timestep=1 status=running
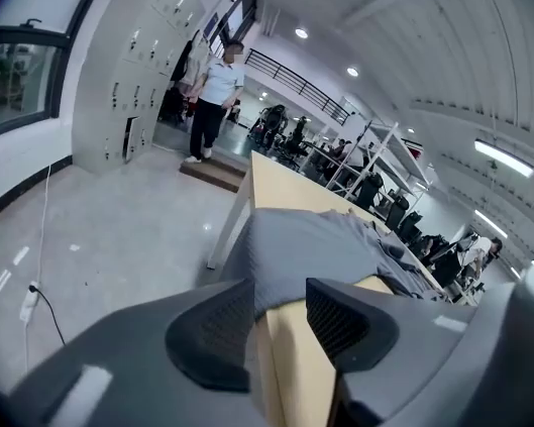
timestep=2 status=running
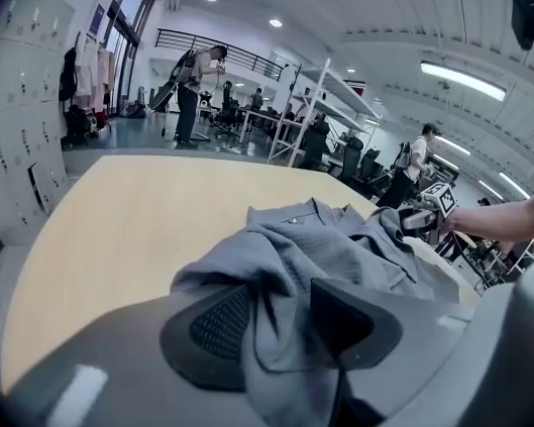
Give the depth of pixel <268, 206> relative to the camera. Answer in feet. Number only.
1.1
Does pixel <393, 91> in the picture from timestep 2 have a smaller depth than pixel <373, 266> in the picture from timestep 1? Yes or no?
no
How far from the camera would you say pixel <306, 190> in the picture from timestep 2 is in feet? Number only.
1.7
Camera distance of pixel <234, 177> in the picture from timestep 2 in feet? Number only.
1.4
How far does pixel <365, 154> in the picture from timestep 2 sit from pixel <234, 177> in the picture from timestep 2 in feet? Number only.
9.9
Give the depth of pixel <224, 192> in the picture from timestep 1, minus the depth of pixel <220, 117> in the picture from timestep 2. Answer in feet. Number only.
-4.0
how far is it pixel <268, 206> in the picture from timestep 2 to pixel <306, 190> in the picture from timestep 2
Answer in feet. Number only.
0.7
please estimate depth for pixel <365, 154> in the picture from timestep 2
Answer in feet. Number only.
8.1
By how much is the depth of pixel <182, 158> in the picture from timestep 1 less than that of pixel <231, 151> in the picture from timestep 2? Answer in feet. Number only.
1.9
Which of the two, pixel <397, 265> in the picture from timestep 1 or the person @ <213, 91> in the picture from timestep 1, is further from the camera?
person @ <213, 91> in the picture from timestep 1
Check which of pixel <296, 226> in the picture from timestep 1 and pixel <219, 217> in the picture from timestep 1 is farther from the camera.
pixel <219, 217> in the picture from timestep 1
